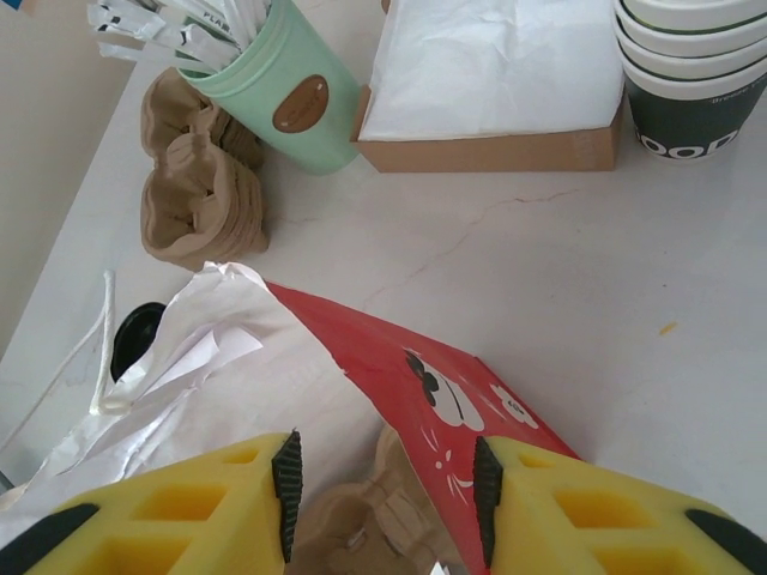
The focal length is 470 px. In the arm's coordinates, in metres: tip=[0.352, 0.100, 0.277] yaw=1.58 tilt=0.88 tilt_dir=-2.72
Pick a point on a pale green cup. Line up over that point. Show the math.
Pale green cup: at (289, 89)
Where the gripper would land: (440, 452)
Gap right in the picture ≈ -0.162 m
Gap up in the picture ≈ 0.273 m
Picture right, in the arm's axes = (cos(yaw), sin(yaw)) = (cos(1.58), sin(1.58)) = (-0.009, 1.000)
Picture up, in the arm's axes = (-sin(yaw), cos(yaw)) = (-1.000, -0.009)
Move = gap right × picture right + gap up × picture up = -0.162 × (-0.009, 1.000) + 0.273 × (-1.000, -0.009) = (-0.272, -0.164) m
Target = tip + move = (0.352, 0.100) + (-0.272, -0.164) = (0.080, -0.064) m
Distance to move = √((-0.272)² + (-0.164)²) = 0.318 m
Lined up to begin with (within 0.02 m)? 0.318 ≥ 0.02, so no
